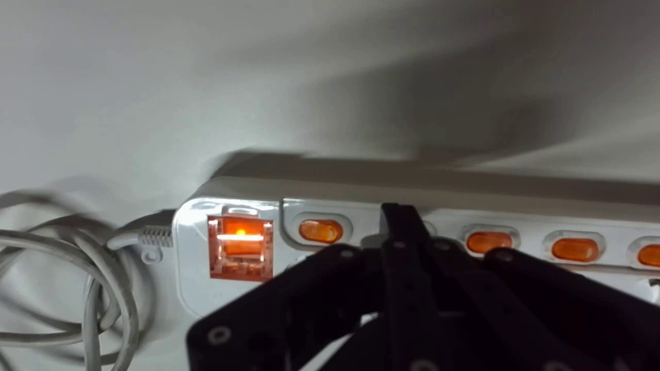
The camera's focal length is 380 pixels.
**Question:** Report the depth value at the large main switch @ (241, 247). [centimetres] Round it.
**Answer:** 20 cm, roughly.

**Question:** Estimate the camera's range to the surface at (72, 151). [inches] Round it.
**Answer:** I'd say 9 in.

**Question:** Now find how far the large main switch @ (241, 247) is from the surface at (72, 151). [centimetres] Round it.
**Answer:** I get 12 cm.

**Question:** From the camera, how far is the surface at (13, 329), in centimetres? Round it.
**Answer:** I'd say 26 cm.

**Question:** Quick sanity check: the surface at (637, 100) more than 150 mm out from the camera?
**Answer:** yep

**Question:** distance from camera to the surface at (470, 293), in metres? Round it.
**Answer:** Looks like 0.10 m.

